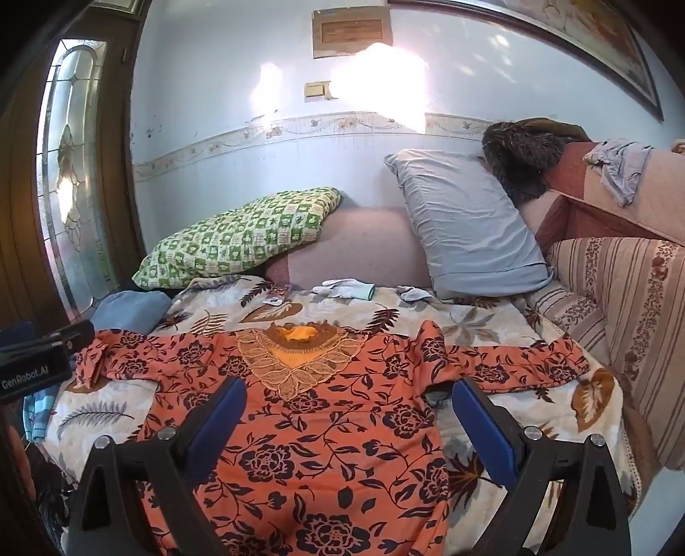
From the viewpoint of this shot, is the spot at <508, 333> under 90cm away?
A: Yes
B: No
A: Yes
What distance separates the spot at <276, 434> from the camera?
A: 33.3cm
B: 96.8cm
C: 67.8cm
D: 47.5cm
A: 33.3cm
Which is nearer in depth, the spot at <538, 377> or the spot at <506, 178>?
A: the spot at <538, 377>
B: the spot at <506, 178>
A: the spot at <538, 377>
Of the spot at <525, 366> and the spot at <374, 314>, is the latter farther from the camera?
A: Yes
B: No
A: Yes
